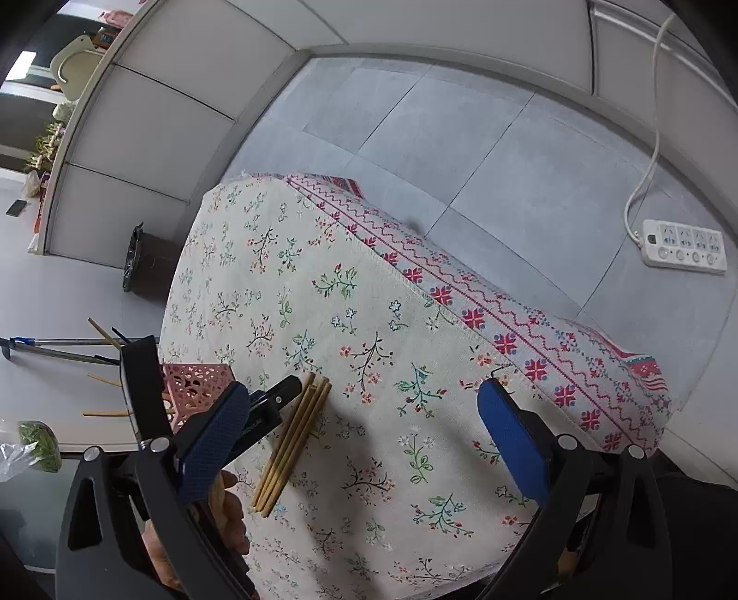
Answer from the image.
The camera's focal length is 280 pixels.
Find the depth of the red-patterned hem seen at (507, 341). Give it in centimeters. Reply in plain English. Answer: Looks like 17.4 cm.
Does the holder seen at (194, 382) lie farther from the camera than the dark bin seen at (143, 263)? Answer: no
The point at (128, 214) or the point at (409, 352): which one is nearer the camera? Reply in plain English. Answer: The point at (409, 352) is closer.
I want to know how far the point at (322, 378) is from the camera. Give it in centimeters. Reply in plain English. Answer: Maybe 25.4 cm.
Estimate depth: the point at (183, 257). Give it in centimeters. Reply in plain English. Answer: The point at (183, 257) sits about 45.9 cm away.
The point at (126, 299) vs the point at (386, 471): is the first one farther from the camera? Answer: yes
